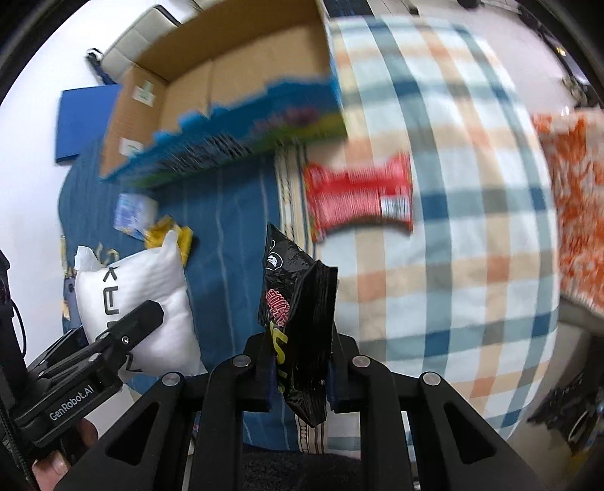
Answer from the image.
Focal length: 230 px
Is the surface at (378, 218) less than 20 cm out from the lens? (yes/no)
=> No
Is there a black wipes packet in this image? (yes/no)
=> Yes
Can you see whether the surface at (321, 315) or the surface at (150, 195) is farther from the camera?
=> The surface at (150, 195)
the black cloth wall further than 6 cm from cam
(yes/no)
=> I don't see any black cloth wall in this image.
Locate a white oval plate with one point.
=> I'd need a view that shows the white oval plate, and this one doesn't.
Locate the red snack pack and estimate the distance from the camera (cm).
=> (359, 196), 26.8 cm
